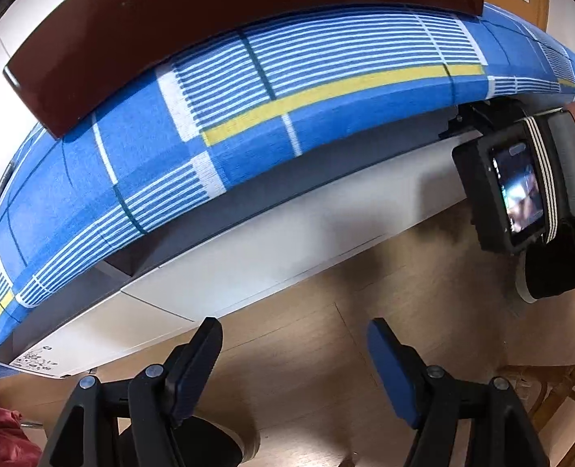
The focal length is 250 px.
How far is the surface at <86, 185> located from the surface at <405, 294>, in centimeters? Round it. 46
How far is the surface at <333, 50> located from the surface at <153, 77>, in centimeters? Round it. 8
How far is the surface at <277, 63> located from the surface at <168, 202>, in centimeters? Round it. 7
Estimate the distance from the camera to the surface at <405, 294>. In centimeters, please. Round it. 40
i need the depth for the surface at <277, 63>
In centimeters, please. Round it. 8
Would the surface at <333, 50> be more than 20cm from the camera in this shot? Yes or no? No.
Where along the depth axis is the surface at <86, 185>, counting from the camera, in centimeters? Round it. 8
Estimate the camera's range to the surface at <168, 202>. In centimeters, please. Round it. 10
